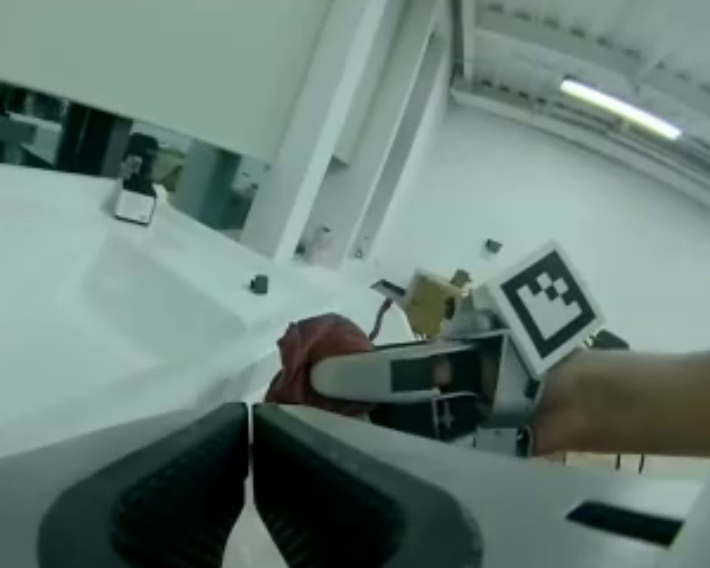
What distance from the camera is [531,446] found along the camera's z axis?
0.24 metres

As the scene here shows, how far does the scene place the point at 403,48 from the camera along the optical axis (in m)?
2.21

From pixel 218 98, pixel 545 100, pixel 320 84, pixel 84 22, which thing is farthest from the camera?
pixel 545 100

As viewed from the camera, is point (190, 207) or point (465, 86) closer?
point (190, 207)

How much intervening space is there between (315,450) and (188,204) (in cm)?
175.3

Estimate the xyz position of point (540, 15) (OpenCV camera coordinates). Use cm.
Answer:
(169.7, -210.2, 251.6)

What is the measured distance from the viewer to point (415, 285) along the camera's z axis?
11.485 feet

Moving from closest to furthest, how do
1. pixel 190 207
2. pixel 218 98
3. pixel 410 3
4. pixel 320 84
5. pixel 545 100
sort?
1. pixel 218 98
2. pixel 320 84
3. pixel 190 207
4. pixel 410 3
5. pixel 545 100

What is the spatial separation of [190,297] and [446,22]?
10.963ft

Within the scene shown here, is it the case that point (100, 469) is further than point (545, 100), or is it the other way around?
point (545, 100)

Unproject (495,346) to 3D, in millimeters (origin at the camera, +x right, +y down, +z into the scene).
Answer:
(87, 39, 227)

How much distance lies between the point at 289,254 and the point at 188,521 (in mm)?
1649

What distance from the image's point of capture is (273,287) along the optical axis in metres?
0.56

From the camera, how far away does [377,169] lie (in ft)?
7.89

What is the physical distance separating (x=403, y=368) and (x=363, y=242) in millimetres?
3192

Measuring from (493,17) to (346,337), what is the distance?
141.32 inches

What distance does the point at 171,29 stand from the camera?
2.181 ft

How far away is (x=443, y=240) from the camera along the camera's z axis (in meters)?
4.49

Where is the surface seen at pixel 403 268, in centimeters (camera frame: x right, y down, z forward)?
(60.3, -18.6, 459.7)

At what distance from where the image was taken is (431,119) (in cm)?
358.6

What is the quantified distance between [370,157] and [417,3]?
1160mm

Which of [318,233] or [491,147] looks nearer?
[318,233]

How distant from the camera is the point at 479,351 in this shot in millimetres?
232
